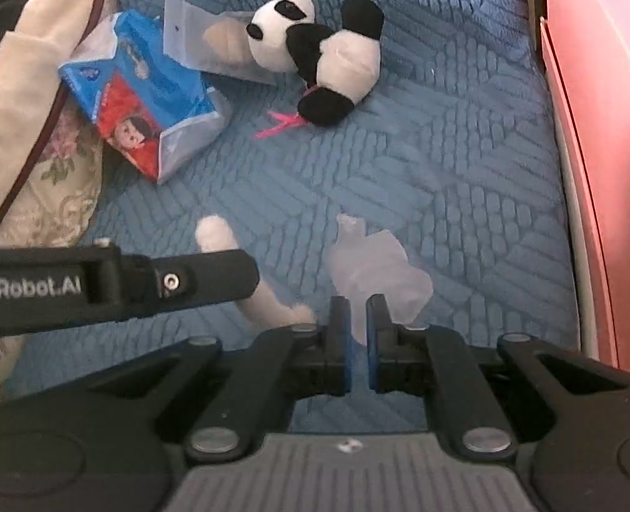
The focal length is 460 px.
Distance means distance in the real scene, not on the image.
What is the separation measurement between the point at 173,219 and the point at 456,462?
30.2 centimetres

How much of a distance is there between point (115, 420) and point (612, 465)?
0.226ft

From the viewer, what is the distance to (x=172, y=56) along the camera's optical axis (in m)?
0.325

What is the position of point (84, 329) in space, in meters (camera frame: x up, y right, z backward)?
(-0.056, -0.161, -0.292)

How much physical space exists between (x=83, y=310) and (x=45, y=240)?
28.6 cm

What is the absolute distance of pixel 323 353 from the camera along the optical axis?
95 mm

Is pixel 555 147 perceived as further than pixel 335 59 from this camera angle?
No

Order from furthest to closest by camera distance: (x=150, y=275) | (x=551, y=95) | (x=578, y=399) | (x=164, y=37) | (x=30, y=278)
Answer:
(x=164, y=37), (x=551, y=95), (x=150, y=275), (x=30, y=278), (x=578, y=399)

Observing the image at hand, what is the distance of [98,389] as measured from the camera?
2.74 inches

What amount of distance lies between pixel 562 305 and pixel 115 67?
367mm

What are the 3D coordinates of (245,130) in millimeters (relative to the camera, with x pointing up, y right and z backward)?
(99, -56, -354)

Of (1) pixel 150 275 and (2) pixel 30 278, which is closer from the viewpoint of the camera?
(2) pixel 30 278

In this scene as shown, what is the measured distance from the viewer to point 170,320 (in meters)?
0.272

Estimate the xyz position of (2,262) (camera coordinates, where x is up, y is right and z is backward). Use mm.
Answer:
(-4, -66, -81)

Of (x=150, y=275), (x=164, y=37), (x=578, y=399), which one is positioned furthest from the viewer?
(x=164, y=37)

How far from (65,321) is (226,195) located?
23.6 centimetres

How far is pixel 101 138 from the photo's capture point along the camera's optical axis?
1.167ft

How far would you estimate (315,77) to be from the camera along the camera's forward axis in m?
0.316

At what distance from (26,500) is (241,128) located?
0.341 metres

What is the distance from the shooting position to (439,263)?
0.769ft

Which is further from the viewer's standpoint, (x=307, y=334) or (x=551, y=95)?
(x=551, y=95)

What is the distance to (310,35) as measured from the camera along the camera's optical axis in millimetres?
298

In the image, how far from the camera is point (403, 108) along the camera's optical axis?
1.027 ft
